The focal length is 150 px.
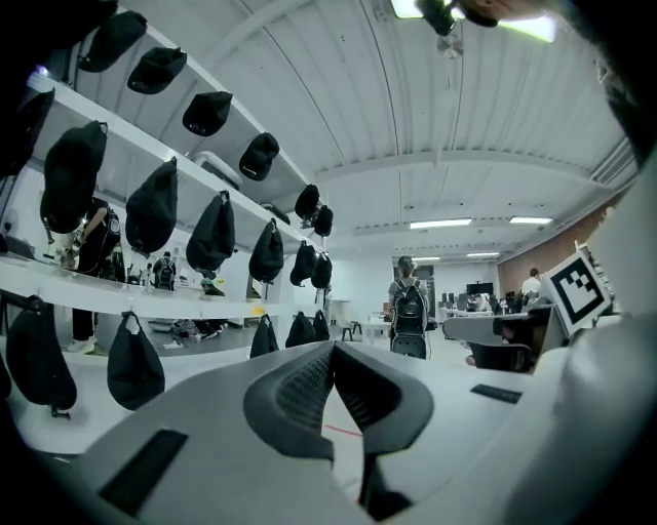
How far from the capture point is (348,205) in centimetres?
299.9

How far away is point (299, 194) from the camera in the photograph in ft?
3.70

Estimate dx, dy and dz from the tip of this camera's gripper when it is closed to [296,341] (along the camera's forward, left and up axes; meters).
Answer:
(0.657, 0.193, -0.357)

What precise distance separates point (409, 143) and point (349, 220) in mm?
2215

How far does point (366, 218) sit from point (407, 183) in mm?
1345

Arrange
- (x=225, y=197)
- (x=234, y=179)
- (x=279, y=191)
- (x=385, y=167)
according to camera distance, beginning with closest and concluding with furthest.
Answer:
(x=225, y=197)
(x=234, y=179)
(x=279, y=191)
(x=385, y=167)

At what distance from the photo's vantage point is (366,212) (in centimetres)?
320.1

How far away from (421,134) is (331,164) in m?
1.25

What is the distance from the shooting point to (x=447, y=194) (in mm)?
2235

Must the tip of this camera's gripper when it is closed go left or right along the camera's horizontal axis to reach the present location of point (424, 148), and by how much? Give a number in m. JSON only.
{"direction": "right", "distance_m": 1.177}

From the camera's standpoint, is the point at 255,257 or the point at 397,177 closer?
the point at 255,257

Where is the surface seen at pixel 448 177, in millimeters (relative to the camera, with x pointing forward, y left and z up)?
(1883, -1804, 1348)

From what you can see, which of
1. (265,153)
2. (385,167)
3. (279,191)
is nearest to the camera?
(265,153)

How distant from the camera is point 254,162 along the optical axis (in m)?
0.55

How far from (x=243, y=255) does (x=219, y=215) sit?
3.23 m

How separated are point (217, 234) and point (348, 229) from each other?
12.541 ft

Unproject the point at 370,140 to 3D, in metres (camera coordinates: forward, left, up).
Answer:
(1.587, -0.479, 1.528)

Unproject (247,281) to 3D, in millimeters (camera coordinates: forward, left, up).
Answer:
(3122, 1795, -358)

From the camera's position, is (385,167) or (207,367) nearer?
(207,367)

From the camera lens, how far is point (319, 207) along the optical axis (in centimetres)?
122.4

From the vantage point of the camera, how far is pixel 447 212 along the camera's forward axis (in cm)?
274.1

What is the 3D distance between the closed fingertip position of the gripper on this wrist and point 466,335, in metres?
0.14

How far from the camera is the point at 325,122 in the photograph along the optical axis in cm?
138.7

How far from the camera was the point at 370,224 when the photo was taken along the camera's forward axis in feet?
12.04

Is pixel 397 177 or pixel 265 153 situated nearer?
pixel 265 153

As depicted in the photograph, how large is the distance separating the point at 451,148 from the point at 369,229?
2552mm

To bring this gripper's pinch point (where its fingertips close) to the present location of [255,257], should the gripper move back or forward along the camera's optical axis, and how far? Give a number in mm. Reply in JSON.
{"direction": "forward", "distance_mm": 484}
